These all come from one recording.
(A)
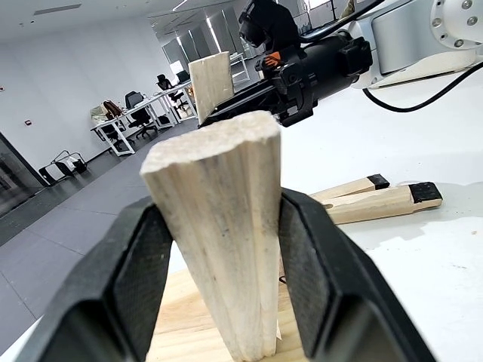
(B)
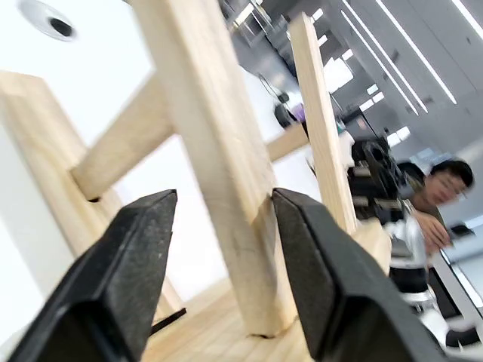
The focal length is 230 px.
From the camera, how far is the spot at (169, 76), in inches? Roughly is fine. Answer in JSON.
{"result_in": 4}
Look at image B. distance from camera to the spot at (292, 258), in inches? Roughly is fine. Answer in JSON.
{"result_in": 3}
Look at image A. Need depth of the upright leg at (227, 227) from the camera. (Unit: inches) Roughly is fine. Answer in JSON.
{"result_in": 3}
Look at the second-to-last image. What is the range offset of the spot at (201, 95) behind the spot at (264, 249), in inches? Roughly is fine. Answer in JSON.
{"result_in": 4}
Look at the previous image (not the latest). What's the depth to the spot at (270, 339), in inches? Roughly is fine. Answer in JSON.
{"result_in": 6}
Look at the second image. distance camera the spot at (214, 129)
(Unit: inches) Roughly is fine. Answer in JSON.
{"result_in": 3}
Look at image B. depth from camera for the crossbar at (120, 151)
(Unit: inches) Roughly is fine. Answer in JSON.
{"result_in": 5}
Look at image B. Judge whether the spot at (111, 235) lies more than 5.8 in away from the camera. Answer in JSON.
{"result": false}
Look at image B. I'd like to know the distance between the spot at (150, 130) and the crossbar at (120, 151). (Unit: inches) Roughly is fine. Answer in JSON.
{"result_in": 1}
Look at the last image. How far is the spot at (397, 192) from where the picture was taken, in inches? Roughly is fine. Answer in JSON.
{"result_in": 11}
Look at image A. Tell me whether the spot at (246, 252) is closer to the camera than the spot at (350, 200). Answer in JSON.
{"result": true}
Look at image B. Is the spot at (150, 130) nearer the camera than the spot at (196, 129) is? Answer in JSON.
{"result": false}
